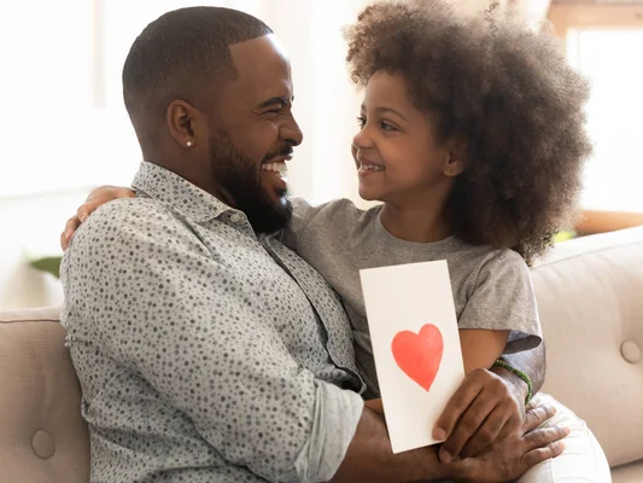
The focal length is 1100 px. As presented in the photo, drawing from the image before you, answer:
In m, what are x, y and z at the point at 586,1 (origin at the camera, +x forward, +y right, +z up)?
(3.41, 0.82, 0.74)

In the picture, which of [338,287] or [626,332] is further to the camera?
[626,332]

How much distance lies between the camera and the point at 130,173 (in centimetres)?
265

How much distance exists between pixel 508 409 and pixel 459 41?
58 cm

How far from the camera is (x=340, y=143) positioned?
320 cm

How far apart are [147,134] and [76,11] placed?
2.88 ft

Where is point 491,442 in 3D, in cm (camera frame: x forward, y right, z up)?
(156, 24, -28)

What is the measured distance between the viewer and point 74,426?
164 cm

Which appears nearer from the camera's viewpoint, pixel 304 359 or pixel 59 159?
pixel 304 359

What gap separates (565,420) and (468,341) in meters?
0.30

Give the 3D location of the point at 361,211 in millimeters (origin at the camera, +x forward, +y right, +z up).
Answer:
(1908, 69, 51)

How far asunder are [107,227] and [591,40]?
237 centimetres

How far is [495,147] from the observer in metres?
1.74

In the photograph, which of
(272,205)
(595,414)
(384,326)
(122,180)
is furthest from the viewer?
(122,180)

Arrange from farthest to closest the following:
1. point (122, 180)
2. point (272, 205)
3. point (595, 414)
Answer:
point (122, 180)
point (595, 414)
point (272, 205)

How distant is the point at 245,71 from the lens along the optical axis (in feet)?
5.37

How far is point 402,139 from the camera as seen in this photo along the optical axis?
1.74 metres

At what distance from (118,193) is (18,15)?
74 cm

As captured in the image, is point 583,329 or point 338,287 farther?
point 583,329

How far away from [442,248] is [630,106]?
73.0 inches

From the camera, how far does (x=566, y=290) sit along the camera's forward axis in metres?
2.24

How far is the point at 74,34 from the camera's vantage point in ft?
7.94

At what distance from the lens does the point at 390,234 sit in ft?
5.98
